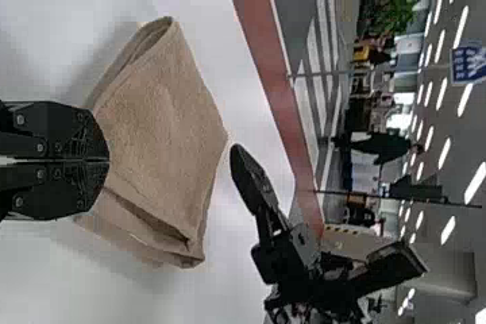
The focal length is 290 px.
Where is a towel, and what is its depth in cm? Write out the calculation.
Location: (151, 104)
Opposite edges: (144, 259), (166, 18)
Apparent size = sqrt((166 - 144)**2 + (259 - 18)**2) = 242 px
True size ~ 24.8 cm
Depth = focal length * true size / apparent size = 290 * 24.8 / 242 = 29.7 cm
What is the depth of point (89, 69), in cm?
25.2
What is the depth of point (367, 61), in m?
7.56
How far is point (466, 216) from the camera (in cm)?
517.3
